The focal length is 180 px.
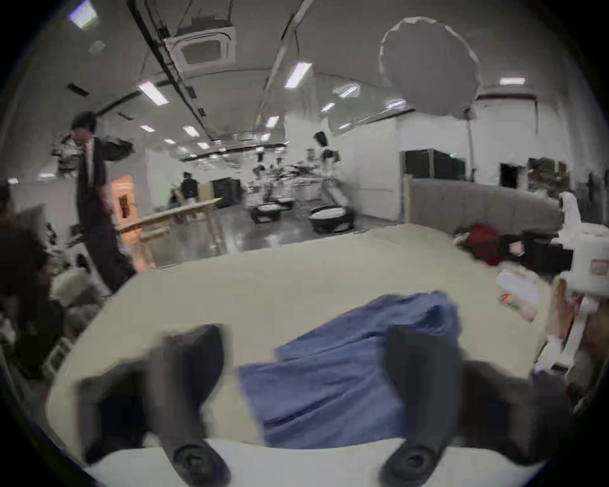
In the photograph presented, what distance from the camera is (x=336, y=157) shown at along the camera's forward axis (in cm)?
234.2

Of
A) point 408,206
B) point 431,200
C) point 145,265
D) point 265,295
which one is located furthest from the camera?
point 145,265

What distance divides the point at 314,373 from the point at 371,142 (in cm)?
327.3

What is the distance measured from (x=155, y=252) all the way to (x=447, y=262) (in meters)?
4.13

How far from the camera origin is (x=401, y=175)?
2389 millimetres

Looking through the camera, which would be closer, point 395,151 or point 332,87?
point 395,151

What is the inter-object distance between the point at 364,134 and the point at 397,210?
1.46m

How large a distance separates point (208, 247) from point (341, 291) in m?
2.66

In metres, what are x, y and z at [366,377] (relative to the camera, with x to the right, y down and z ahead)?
(0.116, 0.252, 0.268)

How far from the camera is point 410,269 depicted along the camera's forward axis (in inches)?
24.86

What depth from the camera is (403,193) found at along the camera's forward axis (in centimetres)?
249.7

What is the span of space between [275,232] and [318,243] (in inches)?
81.20

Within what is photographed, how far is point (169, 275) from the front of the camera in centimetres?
77.1

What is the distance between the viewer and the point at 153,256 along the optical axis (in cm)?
252.5

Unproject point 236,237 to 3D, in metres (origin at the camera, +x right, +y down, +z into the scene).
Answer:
(-1.221, -0.123, 3.067)

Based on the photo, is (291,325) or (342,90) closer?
(291,325)

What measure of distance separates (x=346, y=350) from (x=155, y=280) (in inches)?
37.28

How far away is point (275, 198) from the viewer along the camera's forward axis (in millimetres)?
4813

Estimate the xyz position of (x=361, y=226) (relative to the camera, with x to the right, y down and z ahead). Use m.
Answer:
(0.928, -0.297, 2.868)

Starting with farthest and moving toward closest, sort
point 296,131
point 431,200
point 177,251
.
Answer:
point 296,131 > point 177,251 > point 431,200

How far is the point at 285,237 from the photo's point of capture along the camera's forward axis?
8.859 feet

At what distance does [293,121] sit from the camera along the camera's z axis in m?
5.05

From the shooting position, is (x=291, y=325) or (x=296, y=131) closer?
(x=291, y=325)
